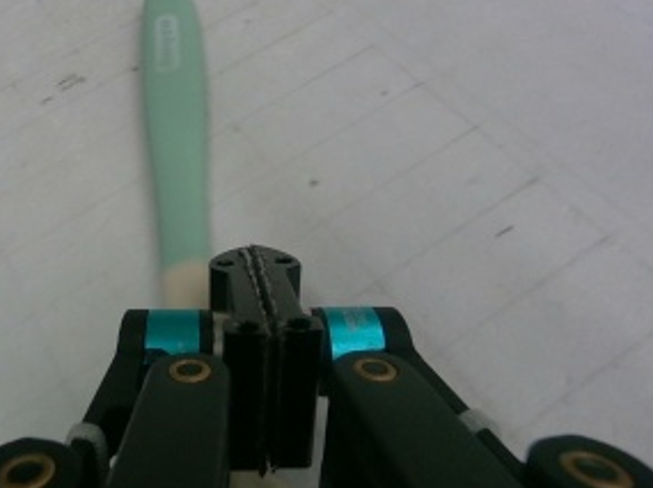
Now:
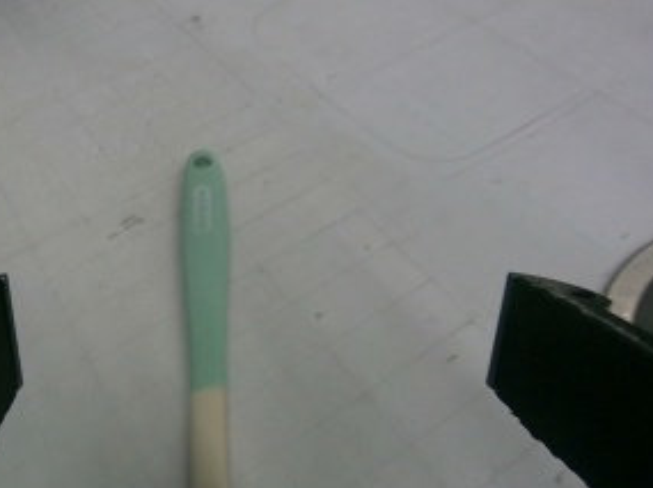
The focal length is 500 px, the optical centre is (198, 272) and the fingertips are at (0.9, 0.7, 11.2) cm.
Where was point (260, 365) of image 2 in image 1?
[232, 248]
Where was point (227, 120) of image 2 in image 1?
out of view
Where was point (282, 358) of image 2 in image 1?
[263, 238]
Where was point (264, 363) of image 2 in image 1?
[238, 245]
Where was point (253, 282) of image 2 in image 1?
[226, 144]
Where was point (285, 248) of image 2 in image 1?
[270, 100]
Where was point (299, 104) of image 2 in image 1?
out of view
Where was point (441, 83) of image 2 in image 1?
out of view
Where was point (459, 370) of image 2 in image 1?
[516, 245]
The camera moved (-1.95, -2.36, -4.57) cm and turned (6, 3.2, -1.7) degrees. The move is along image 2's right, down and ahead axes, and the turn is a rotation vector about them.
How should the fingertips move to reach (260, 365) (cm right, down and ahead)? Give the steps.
Match in image 1: (232, 248)
Lens distortion: small
With the camera's turn undone = (232, 248) rotated by (-6, -3.2, 1.7) degrees = (204, 301)
Shift in y = 301 - 365 = -64 px
Pixels from centre = 301 - 272 = 29 px
Depth = (focal length × move down - pixels from centre × move ahead) / shift = (500 × (-2.36) - 29 × (-4.57)) / (-64) = (-1180 - (-132.53)) / (-64) = -1047.47 / (-64) = 16.4 cm
Right of the camera = (x - centre x) × depth / focal length = (260 - 198) × 16.4 / 500 = 2.0 cm
Down from the camera = (y - centre y) × depth / focal length = (365 - 272) × 16.4 / 500 = 3.1 cm
From the fingertips = (right, down, depth) - fingertips = (2.0, 3.1, 16.4) - (0.9, 0.7, 11.2) = (1.1, 2.4, 5.2) cm
Would closing now pinch that exact spot? no
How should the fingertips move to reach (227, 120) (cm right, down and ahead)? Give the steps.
Match in image 1: out of view, so can't triangulate
Depth by eye ≈ 23.0 cm
Right of the camera = (x - centre x) × depth / focal length = (227 - 198) × 23.0 / 500 = 1.3 cm
Down from the camera = (y - centre y) × depth / focal length = (120 - 272) × 23.0 / 500 = -7.0 cm
From the fingertips = (right, down, depth) - fingertips = (1.3, -7.0, 23.0) - (0.9, 0.7, 11.2) = (0.4, -7.7, 11.8) cm
Would closing now pinch that exact spot? no
